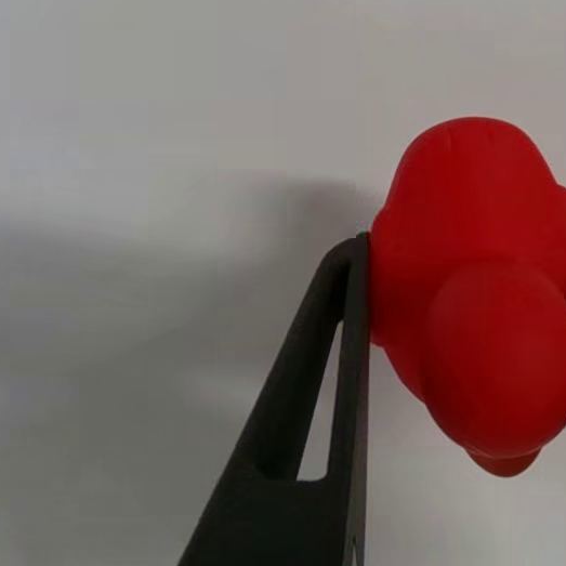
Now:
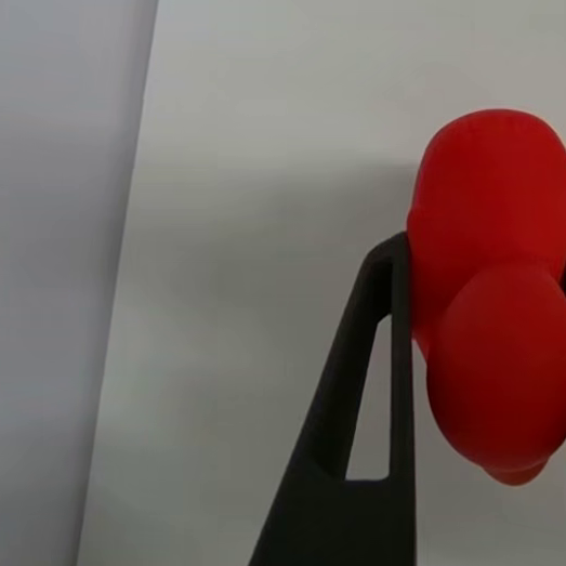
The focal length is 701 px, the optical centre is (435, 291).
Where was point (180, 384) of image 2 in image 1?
out of view
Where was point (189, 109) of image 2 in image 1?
out of view
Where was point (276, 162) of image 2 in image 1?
out of view
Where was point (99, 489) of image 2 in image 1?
out of view
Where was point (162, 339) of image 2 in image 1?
out of view
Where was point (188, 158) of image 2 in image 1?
out of view
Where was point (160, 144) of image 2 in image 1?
out of view
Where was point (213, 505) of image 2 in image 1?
out of view
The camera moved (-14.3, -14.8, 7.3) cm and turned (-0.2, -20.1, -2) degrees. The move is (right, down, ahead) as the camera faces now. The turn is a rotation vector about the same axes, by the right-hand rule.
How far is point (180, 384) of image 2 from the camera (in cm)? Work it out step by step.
Same point in image 1: out of view, so can't triangulate
Depth: about 21.1 cm
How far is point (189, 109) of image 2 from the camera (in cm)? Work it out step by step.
Same point in image 1: out of view, so can't triangulate
Depth: about 20.9 cm
